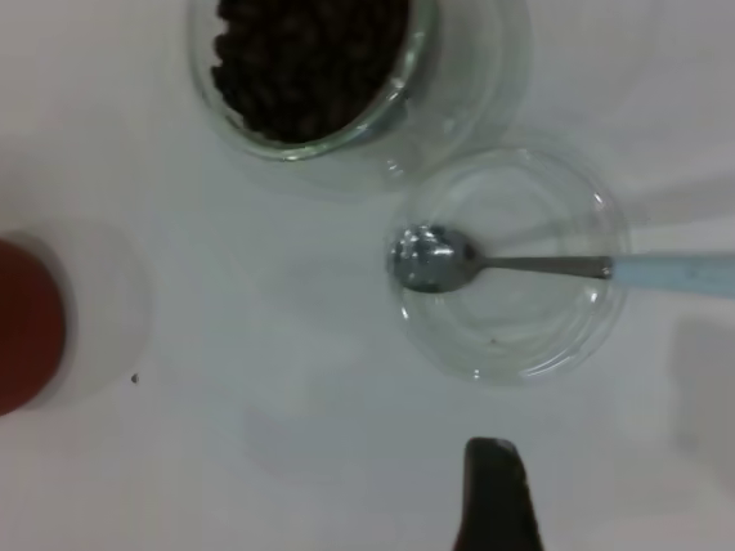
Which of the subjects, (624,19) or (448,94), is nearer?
(624,19)

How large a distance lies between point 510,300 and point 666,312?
0.174ft

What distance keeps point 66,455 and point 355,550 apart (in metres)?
0.166

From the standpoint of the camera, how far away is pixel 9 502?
16.29 inches

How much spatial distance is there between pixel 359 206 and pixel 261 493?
0.431 ft

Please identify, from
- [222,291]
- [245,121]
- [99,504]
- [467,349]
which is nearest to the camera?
[245,121]

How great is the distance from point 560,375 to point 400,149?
0.346ft

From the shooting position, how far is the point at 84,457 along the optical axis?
0.388m

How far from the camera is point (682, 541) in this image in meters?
0.259

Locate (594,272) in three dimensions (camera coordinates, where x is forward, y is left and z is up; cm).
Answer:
(27.4, -7.9, 0.1)

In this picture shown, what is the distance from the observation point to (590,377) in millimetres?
274

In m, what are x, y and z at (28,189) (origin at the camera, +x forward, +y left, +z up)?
(0.404, 0.174, 0.044)

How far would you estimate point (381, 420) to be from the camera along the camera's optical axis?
1.022 ft

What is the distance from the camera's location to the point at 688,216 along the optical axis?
0.260 m

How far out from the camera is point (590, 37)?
27.6 centimetres

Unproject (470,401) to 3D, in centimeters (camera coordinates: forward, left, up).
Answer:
(29.4, -3.9, -4.7)

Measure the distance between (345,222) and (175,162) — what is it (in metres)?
0.094

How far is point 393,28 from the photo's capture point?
9.81 inches

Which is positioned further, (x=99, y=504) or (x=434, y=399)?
(x=99, y=504)

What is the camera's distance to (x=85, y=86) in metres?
0.386

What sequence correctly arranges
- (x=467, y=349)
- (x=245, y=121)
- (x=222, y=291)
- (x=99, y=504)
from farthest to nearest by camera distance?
(x=99, y=504) → (x=222, y=291) → (x=467, y=349) → (x=245, y=121)

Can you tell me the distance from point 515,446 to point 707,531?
0.067 metres

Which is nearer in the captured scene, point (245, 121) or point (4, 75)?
point (245, 121)
